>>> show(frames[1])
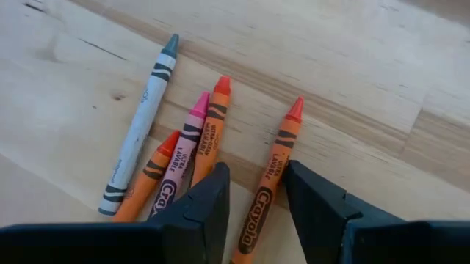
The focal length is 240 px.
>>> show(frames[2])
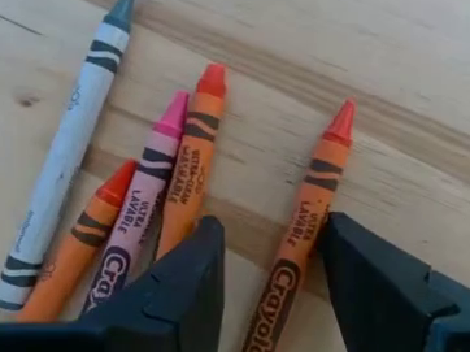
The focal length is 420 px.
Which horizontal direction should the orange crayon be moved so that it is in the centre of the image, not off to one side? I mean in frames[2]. right
